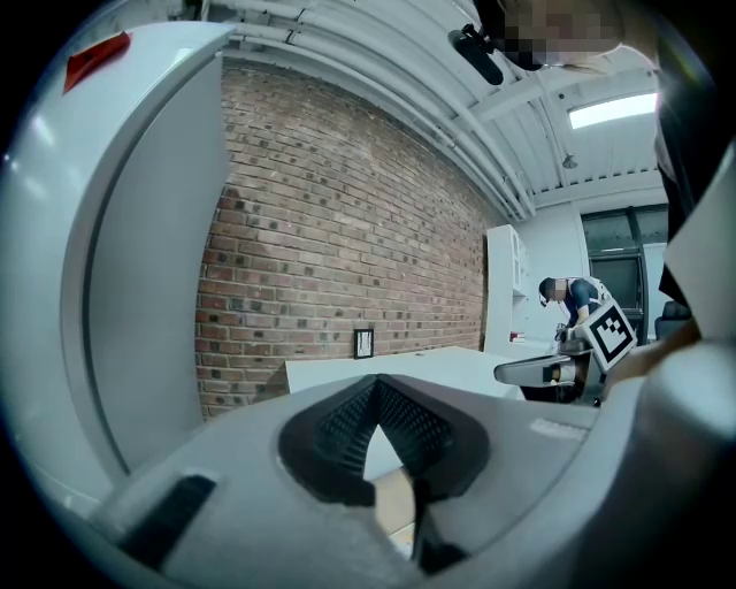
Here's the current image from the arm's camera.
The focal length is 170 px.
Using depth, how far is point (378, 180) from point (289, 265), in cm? Around 75.4 centimeters
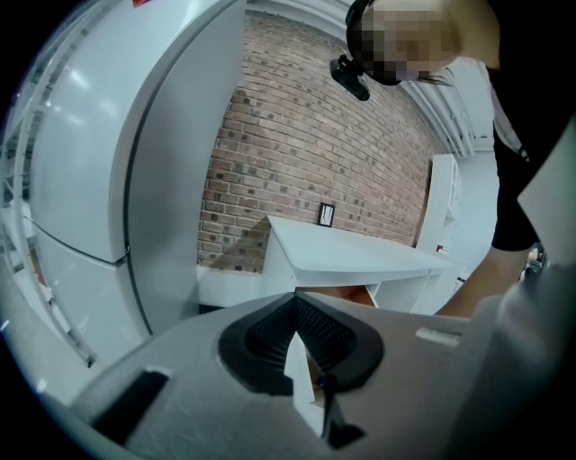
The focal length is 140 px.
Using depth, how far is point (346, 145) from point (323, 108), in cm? Around 30.4 centimeters
